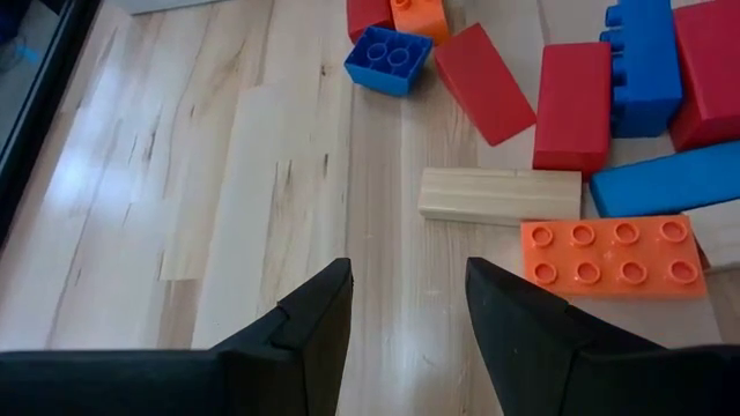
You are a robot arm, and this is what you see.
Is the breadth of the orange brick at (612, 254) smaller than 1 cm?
no
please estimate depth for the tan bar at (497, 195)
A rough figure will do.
18 cm
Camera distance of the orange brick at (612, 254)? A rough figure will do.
15 cm
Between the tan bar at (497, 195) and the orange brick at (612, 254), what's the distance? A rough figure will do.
5 cm
